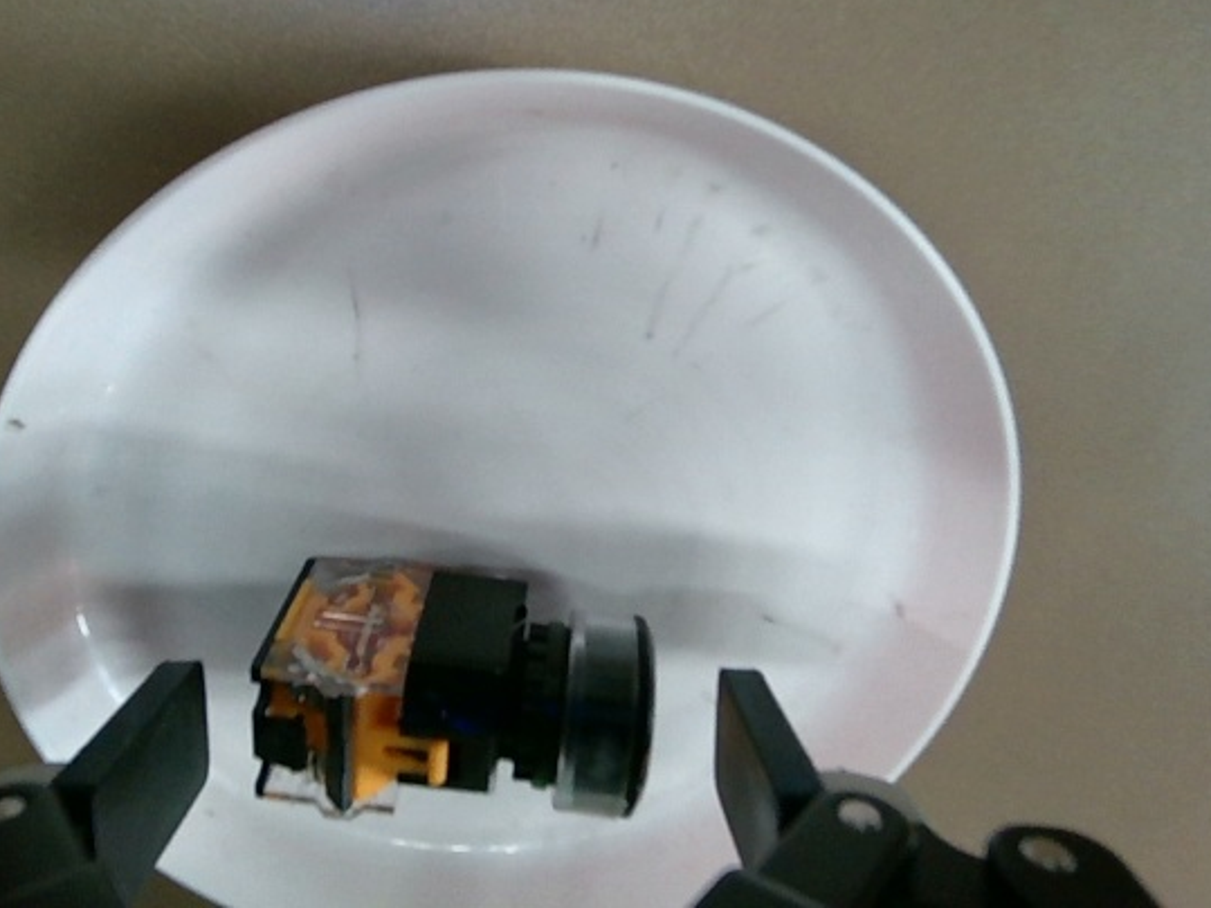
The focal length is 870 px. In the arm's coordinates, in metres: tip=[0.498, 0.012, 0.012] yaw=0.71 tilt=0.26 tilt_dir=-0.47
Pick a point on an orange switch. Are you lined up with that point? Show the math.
Orange switch: at (443, 686)
Where the gripper would land: (469, 689)
Offset right in the picture ≈ -0.005 m
Offset up in the picture ≈ 0.014 m
Picture right, in the arm's axes = (cos(yaw), sin(yaw)) = (cos(0.71), sin(0.71)) = (0.758, 0.652)
Picture up, in the arm's axes = (-sin(yaw), cos(yaw)) = (-0.652, 0.758)
Move = offset right * picture right + offset up * picture up = -0.005 * (0.758, 0.652) + 0.014 * (-0.652, 0.758) = (-0.013, 0.007) m
New position = tip + move = (0.498, 0.012) + (-0.013, 0.007) = (0.485, 0.019) m
Length of the move = sqrt((-0.013)^2 + 0.007^2) = 0.015 m
Lined up (within 0.02 m)? 0.015 < 0.02, so yes
